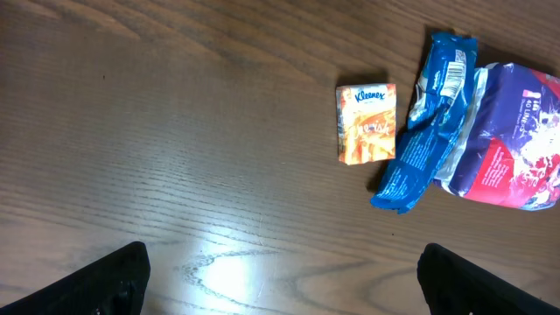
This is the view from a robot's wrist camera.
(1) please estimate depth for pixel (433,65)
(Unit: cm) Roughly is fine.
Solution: 27 centimeters
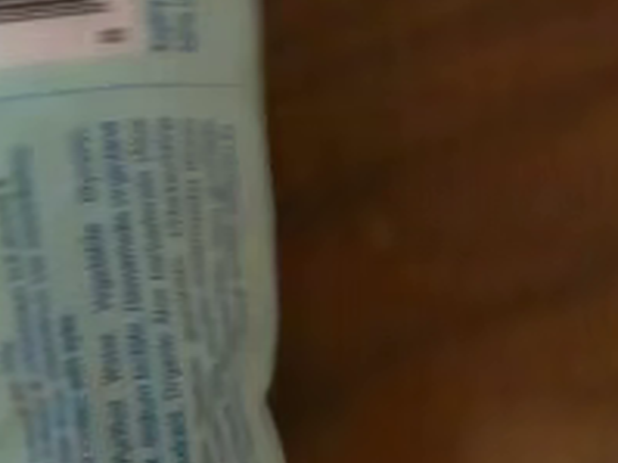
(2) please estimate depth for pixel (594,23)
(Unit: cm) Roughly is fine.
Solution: 11 centimeters
